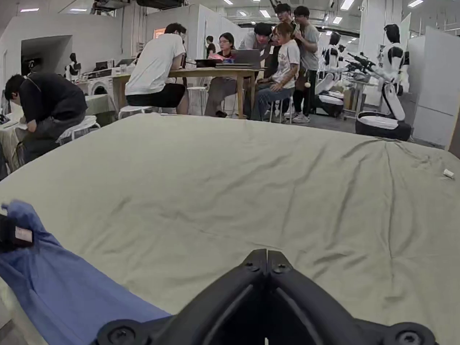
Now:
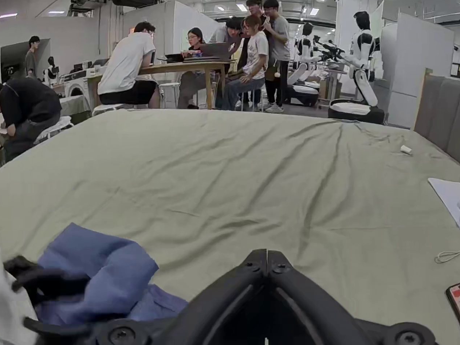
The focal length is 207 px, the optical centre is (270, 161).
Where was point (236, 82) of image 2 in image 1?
[266, 91]
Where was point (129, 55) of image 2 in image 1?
[159, 56]
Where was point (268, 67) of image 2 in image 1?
[299, 76]
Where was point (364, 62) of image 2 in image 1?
[394, 76]
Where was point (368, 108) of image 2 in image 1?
[395, 122]
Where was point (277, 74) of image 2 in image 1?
[307, 83]
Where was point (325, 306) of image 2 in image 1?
on the gripper
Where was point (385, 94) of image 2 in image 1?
[411, 108]
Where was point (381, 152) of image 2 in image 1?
[428, 175]
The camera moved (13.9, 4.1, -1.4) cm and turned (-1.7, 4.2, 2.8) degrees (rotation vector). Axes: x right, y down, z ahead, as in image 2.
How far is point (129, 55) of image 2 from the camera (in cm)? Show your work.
Same point in image 1: (159, 56)
Lens distortion: too large to triangulate
Estimated depth: about 139.5 cm
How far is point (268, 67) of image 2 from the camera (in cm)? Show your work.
Same point in image 1: (299, 76)
Lens distortion: too large to triangulate
Estimated depth: about 229.2 cm
